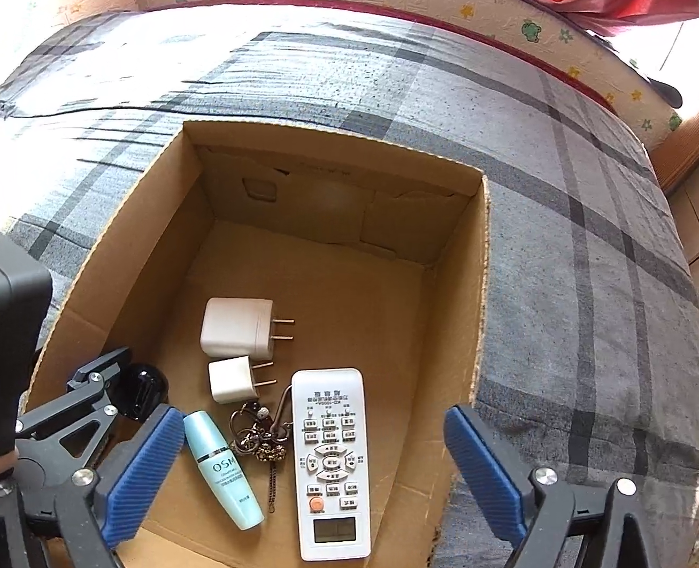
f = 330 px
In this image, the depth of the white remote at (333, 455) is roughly 0.187 meters.
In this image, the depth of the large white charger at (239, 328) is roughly 0.218 meters.
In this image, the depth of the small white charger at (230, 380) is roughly 0.201 meters.
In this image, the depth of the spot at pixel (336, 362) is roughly 0.241 meters.
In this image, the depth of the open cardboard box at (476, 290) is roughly 0.161 meters.
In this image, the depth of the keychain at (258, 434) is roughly 0.200 meters.
